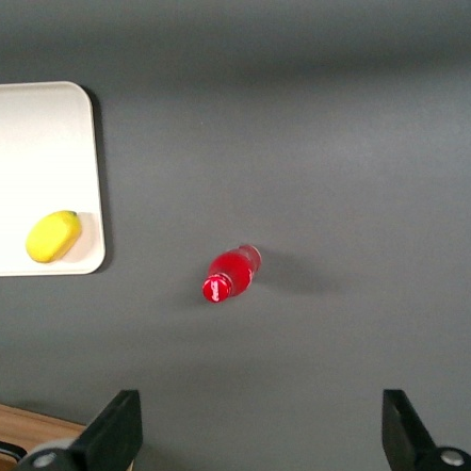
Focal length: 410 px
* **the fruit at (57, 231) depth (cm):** 54.8
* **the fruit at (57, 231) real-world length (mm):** 83
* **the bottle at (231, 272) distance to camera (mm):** 444
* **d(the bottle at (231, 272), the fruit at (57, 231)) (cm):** 27.4
